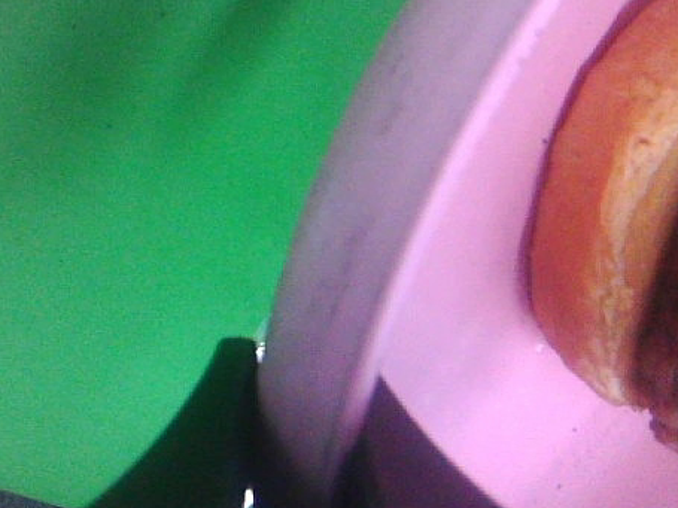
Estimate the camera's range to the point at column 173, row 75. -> As far as I can tell, the point at column 173, row 75 is 0.217 m from the camera.
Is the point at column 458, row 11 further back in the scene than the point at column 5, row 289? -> No.
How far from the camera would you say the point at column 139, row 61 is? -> The point at column 139, row 61 sits 0.209 m from the camera.
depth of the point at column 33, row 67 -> The point at column 33, row 67 has a depth from the camera of 0.192 m.
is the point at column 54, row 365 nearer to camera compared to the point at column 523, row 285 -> No.
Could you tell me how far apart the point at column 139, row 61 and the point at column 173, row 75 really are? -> Measured in 3D, the distance from the point at column 139, row 61 to the point at column 173, row 75 is 0.012 m.
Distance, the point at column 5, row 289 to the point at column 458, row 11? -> The point at column 5, row 289 and the point at column 458, row 11 sit about 0.170 m from each other.
